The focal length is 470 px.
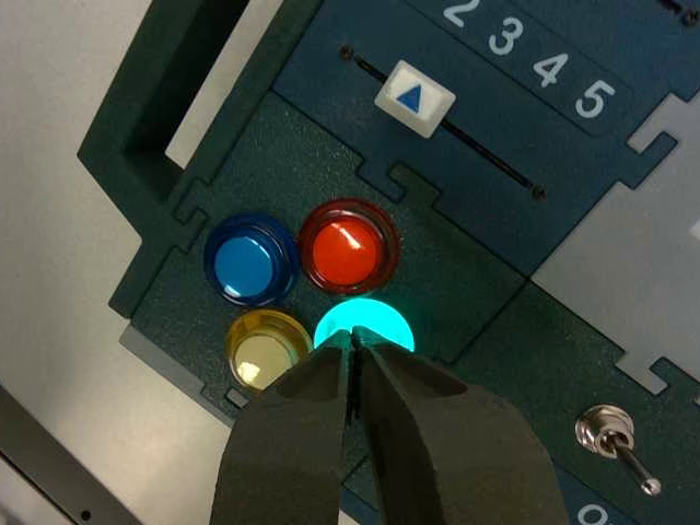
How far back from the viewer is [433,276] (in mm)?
150

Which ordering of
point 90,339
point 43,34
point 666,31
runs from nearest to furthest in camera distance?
point 666,31, point 43,34, point 90,339

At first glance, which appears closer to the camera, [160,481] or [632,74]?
[632,74]

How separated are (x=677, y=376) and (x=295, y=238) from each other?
4.91 inches

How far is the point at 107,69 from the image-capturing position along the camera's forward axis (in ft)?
0.743

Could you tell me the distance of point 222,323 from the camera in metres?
0.164

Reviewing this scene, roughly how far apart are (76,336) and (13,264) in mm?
56

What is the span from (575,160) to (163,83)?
13.1 cm

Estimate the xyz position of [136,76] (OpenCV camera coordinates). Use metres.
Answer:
(-0.071, -0.062, 0.149)

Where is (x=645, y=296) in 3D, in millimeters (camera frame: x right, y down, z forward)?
(87, 10, 143)

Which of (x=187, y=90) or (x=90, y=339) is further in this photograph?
(x=90, y=339)

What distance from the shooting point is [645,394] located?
148 mm

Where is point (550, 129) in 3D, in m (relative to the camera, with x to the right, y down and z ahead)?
(0.057, -0.038, 0.136)

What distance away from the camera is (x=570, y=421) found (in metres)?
0.153

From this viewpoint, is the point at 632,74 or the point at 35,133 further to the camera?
the point at 35,133

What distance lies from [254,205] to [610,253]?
11.0 cm

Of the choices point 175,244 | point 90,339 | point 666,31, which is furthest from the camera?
point 90,339

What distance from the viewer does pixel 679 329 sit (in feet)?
0.470

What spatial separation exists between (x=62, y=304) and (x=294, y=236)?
0.615 feet

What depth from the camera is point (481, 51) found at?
13.4 centimetres

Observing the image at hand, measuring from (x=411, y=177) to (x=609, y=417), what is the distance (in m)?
0.096

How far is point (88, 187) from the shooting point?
0.794ft

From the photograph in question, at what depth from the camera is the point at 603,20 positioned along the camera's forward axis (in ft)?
0.422
